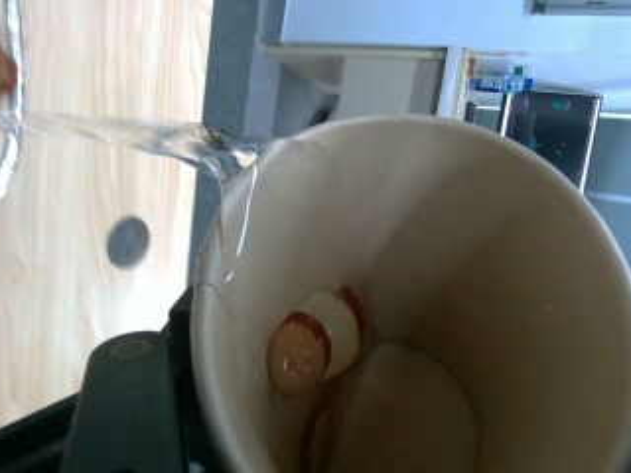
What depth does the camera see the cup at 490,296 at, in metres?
The cup at 490,296 sits about 0.114 m away.
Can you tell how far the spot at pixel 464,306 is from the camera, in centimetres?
Depth: 12.8 cm.
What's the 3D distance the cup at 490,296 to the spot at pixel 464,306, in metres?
I'd say 0.014 m.
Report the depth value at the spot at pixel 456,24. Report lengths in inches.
50.9 in from the camera.
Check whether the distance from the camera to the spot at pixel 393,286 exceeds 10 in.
no
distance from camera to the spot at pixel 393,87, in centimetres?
Somewhere near 141.3 cm.
